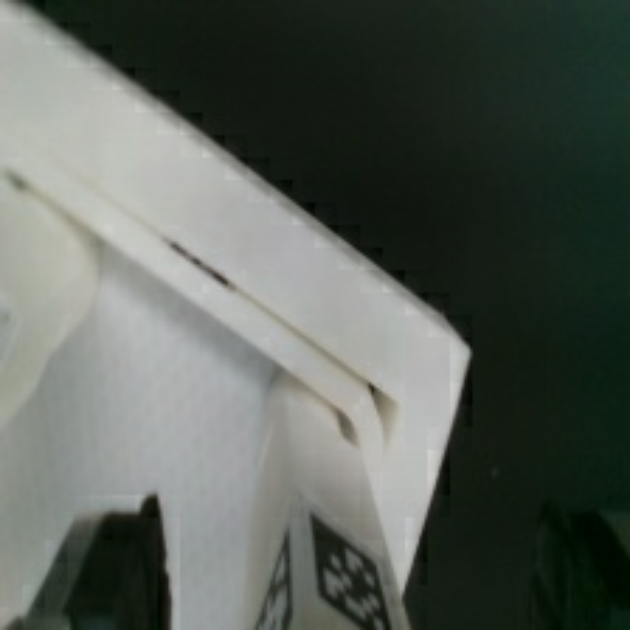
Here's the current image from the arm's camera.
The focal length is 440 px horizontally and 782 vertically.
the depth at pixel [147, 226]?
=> Approx. 148 mm
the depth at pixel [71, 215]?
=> Approx. 148 mm
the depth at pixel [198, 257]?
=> Approx. 150 mm
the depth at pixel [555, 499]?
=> Approx. 202 mm
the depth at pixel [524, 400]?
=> Approx. 195 mm
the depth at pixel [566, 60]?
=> Approx. 179 mm
